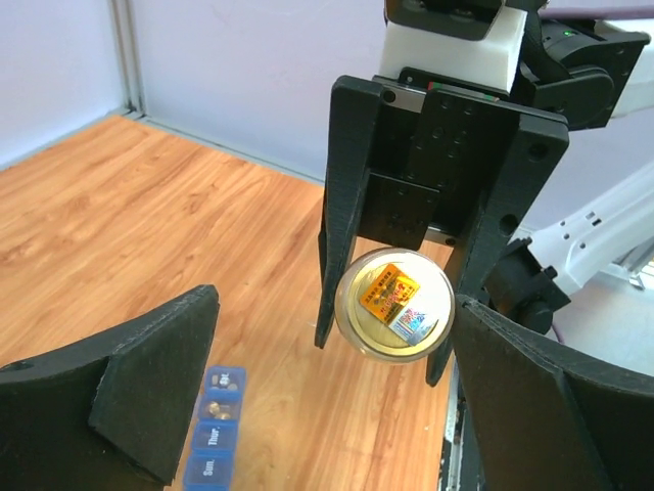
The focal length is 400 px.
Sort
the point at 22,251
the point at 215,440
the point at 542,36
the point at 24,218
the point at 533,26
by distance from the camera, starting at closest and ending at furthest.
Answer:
the point at 533,26 → the point at 542,36 → the point at 215,440 → the point at 22,251 → the point at 24,218

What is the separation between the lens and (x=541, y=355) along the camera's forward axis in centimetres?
8.7

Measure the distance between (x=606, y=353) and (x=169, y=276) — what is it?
60.2 cm

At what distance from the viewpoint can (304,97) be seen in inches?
28.74

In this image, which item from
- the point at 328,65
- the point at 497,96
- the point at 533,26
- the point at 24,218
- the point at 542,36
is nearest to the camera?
the point at 497,96

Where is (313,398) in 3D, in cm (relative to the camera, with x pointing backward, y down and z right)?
(-42.5, 15.9, -2.1)

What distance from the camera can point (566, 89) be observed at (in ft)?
0.77

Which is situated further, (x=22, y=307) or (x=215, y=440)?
(x=22, y=307)

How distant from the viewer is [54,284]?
467 millimetres

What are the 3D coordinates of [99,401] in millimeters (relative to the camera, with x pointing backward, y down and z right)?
(-76, 29, -45)

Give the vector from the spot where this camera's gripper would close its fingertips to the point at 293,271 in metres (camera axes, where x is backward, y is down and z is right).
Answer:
(-0.406, 0.013, -0.054)

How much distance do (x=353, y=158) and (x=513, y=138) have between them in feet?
0.22

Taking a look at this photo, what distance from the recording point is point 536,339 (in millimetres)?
98

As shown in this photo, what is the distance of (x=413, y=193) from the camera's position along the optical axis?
0.672 feet

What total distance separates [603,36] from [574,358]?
0.810 ft

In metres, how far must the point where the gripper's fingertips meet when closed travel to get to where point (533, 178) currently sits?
0.10

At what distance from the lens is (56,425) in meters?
0.07

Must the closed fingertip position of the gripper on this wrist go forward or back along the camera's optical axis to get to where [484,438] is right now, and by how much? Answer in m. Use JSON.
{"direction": "back", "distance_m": 0.038}

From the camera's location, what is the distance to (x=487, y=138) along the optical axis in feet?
0.57

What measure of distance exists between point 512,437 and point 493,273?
37.3 cm

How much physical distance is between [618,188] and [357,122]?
35.3 centimetres

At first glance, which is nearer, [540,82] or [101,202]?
[540,82]

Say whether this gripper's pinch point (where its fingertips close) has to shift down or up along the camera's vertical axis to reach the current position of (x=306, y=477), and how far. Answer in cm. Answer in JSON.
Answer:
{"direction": "down", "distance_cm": 19.3}

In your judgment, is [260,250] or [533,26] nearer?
[533,26]

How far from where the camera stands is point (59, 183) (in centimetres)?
59.6

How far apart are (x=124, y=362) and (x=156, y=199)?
580 millimetres

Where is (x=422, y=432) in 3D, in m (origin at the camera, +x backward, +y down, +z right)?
(-0.420, 0.194, 0.094)
